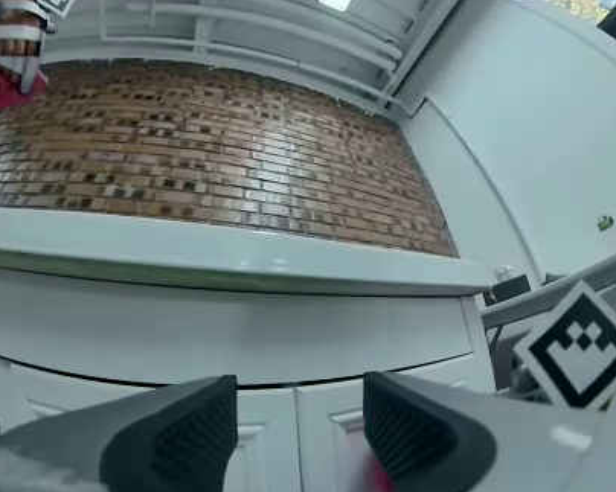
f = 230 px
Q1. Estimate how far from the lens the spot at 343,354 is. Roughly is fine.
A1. 9 inches.

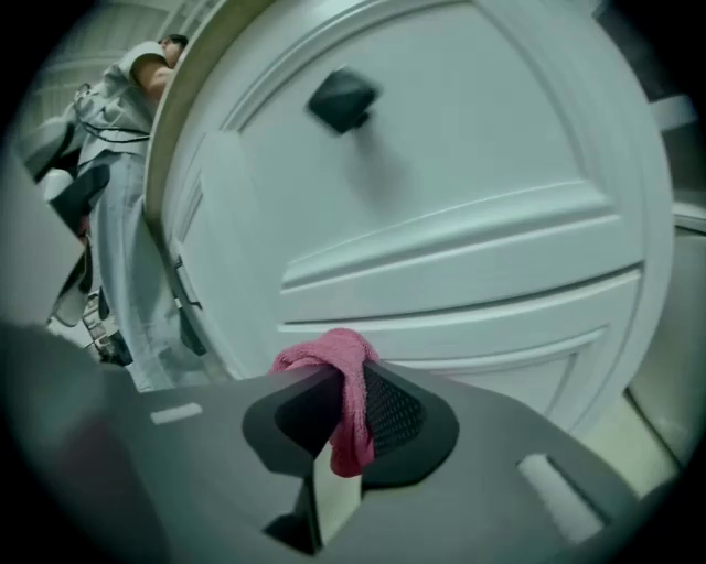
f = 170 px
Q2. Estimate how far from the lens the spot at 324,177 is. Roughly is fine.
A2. 3 inches.

